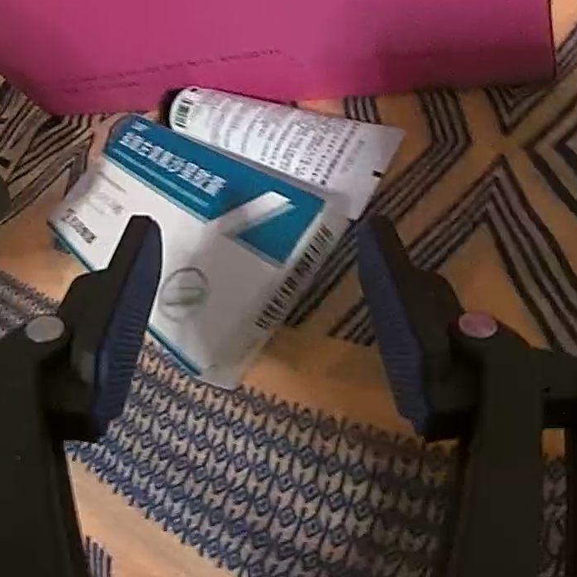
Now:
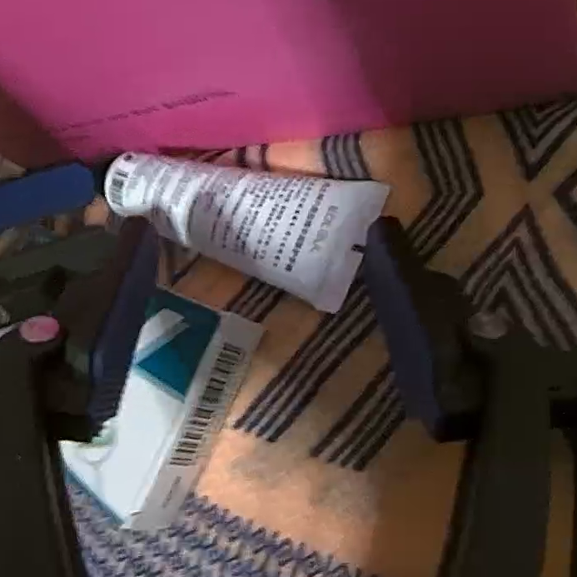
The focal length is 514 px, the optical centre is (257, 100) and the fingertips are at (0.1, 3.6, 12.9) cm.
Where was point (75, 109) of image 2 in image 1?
[133, 57]
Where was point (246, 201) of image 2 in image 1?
[292, 131]
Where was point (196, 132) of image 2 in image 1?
[243, 84]
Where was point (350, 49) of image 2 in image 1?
[372, 43]
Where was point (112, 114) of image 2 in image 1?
[169, 63]
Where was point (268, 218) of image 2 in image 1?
[309, 144]
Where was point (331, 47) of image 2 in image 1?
[357, 39]
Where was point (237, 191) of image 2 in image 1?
[286, 122]
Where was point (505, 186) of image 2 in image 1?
[488, 138]
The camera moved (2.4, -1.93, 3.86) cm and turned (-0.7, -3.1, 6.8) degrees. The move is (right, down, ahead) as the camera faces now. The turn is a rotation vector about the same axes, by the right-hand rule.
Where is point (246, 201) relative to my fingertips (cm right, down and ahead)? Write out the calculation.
Same point in image 1: (292, 131)
Lens distortion: small
Corrected for the turn = (292, 131) rotated by (0.7, 3.1, -6.8) degrees = (323, 119)
Parallax in y = 119 − 201 = -82 px
Pixels from centre = 119 − 100 = 19 px
Depth = (focal length × move down − pixels from centre × move ahead) / parallax = (514 × (-1.93) − 19 × 3.86) / (-82) = (-992.02 − 73.34) / (-82) = -1065.36 / (-82) = 13.0 cm
Right of the camera = (x − centre x) × depth / focal length = (246 − 257) × 13.0 / 514 = -0.3 cm
Down from the camera = (y − centre y) × depth / focal length = (201 − 100) × 13.0 / 514 = 2.6 cm
Offset = (right, down, depth) − fingertips = (-0.3, 2.6, 13.0) − (0.1, 3.6, 12.9) = (-0.4, -1.0, 0.1) cm
Would the fingertips close on that exact spot? yes
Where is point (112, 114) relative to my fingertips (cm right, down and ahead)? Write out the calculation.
Same point in image 1: (169, 63)
Lens distortion: small
Corrected for the turn = (169, 63) rotated by (0.7, 3.1, -6.8) degrees = (193, 66)
Parallax in x = 193 − 112 = 81 px
Pixels from centre = 193 − 257 = -64 px
Depth = (focal length × move right − pixels from centre × move ahead) / parallax = (514 × 2.4 − (-64) × 3.86) / 81 = (1233.6 − (-247.04)) / 81 = 1480.64 / 81 = 18.3 cm
Right of the camera = (x − centre x) × depth / focal length = (112 − 257) × 18.3 / 514 = -5.2 cm
Down from the camera = (y − centre y) × depth / focal length = (114 − 100) × 18.3 / 514 = 0.5 cm
Offset = (right, down, depth) − fingertips = (-5.2, 0.5, 18.3) − (0.1, 3.6, 12.9) = (-5.3, -3.1, 5.4) cm
Would the fingertips close on that exact spot? no
